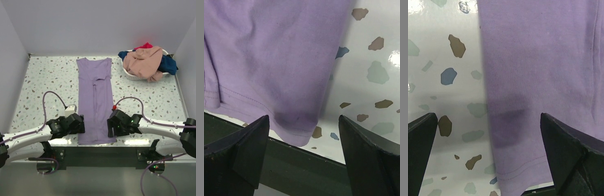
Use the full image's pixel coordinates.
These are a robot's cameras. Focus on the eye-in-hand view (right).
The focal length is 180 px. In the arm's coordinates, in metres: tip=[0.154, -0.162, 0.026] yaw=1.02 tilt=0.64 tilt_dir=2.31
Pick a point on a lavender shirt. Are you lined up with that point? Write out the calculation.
Lavender shirt: at (555, 44)
Where the gripper would land if lowered vertically: (485, 110)
Offset right in the image ~ 0.065 m
Offset up in the image ~ 0.060 m
Image right, in the arm's axes = (cos(yaw), sin(yaw)) = (cos(1.02), sin(1.02)) = (0.523, 0.852)
Image up, in the arm's axes = (-sin(yaw), cos(yaw)) = (-0.852, 0.523)
Move = offset right * image right + offset up * image up = 0.065 * (0.523, 0.852) + 0.060 * (-0.852, 0.523) = (-0.017, 0.087) m
Goal = tip + move = (0.154, -0.162) + (-0.017, 0.087) = (0.137, -0.075) m
Distance to move = sqrt((-0.017)**2 + 0.087**2) = 0.089 m
Lined up (within 0.02 m)? 0.089 >= 0.02, so no
